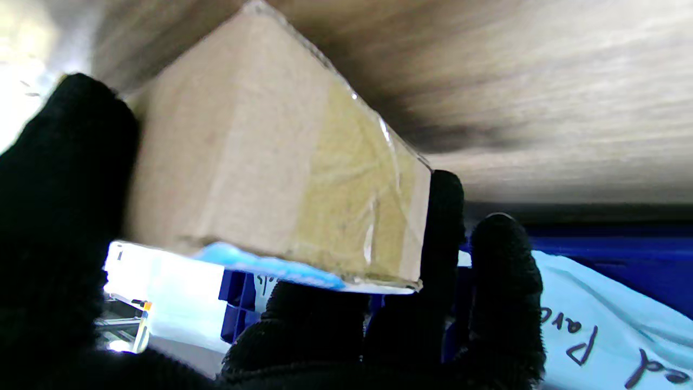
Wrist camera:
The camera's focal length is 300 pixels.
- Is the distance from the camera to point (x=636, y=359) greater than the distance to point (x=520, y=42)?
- yes
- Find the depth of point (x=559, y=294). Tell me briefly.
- Around 7.5 inches.
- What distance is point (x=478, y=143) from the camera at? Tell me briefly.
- 4.2 inches from the camera.
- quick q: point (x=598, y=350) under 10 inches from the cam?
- yes
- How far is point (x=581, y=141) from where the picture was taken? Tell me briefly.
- Depth: 3.8 inches.
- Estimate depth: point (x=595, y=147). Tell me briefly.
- That's 3.9 inches.
